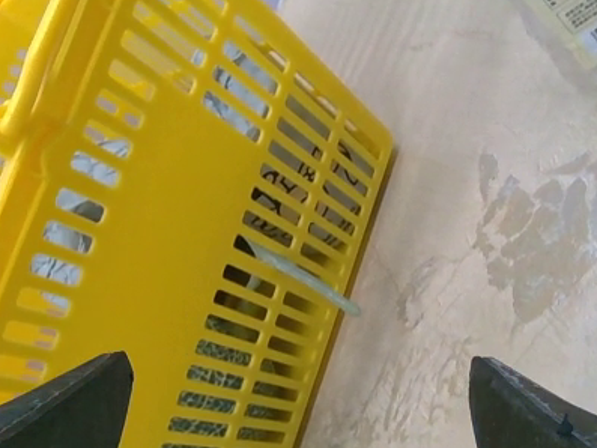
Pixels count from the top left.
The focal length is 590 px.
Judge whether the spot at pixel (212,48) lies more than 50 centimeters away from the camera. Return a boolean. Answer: False
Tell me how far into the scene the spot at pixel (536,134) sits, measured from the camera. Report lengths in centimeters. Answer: 34.5 centimeters or so.
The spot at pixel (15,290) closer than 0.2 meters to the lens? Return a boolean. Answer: False
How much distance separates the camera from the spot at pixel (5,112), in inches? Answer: Depth: 9.7 inches.
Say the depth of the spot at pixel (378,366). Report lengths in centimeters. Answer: The depth is 36.7 centimeters.
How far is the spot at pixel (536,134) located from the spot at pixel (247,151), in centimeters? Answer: That's roughly 17.0 centimeters.
